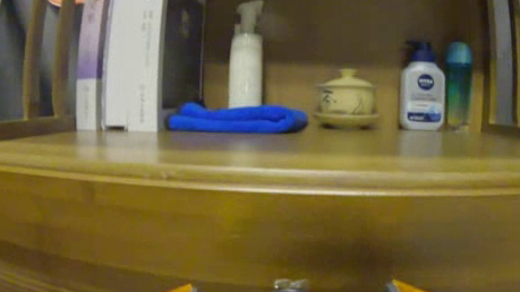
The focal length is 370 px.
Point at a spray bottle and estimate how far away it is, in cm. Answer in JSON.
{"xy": [246, 57], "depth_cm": 46.1}
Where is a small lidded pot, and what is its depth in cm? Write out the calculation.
Pixel: (346, 100)
Edges: (318, 98), (374, 98)
Size in pixels = 374 − 318 = 56 px
Real size ≈ 6.7 cm
Distance = focal length × real size / size in pixels = 370 × 6.7 / 56 = 44.3 cm
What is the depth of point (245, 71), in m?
0.46
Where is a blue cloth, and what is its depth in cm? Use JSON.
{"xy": [237, 120], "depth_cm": 37.1}
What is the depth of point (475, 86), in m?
0.48
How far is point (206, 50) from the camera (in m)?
0.51
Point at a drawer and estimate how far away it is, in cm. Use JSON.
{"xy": [306, 248], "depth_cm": 16.0}
